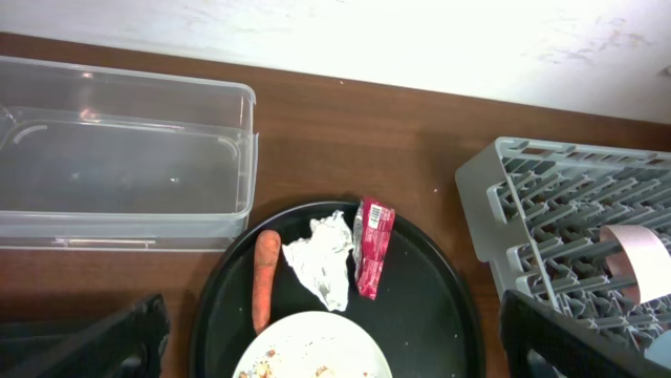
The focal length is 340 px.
The napkin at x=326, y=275: still ahead of the fingertips after they advance 130 millimeters in the direction they face? Yes or no? -> yes
The napkin: left or right of the hand? -> left
